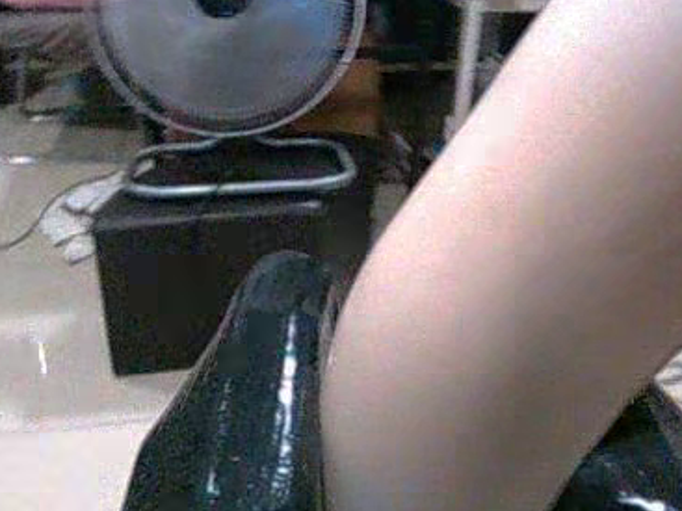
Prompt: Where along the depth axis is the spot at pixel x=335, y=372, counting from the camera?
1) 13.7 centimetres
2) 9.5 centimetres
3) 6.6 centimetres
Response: 3) 6.6 centimetres

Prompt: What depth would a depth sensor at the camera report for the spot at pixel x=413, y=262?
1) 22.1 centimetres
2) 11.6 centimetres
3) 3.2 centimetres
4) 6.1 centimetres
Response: 4) 6.1 centimetres

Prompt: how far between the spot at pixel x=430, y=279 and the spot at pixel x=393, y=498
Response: 1.8 centimetres

